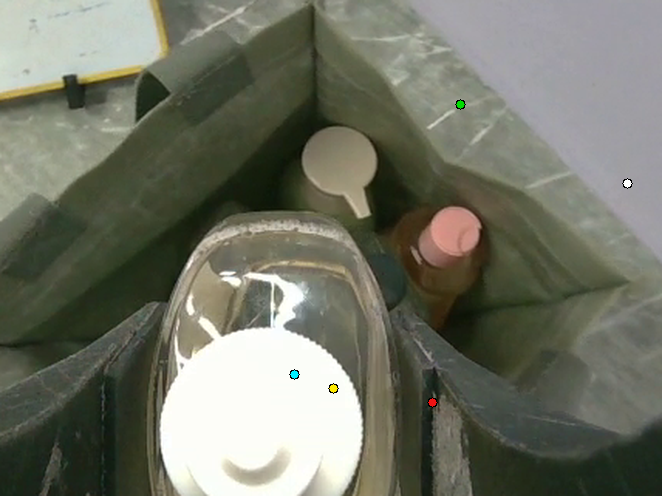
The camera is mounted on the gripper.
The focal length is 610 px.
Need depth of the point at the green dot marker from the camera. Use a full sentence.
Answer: The distance from the camera to the point at the green dot marker is 621 mm.
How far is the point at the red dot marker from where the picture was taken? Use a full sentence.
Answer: The distance from the camera to the point at the red dot marker is 102 mm.
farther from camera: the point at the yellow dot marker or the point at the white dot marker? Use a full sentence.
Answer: Of the point at the yellow dot marker and the point at the white dot marker, the more distant from the viewpoint is the point at the white dot marker.
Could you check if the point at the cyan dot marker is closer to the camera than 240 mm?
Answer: yep
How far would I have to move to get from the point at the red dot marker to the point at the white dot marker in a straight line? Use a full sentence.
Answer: From the point at the red dot marker to the point at the white dot marker it is 538 mm.
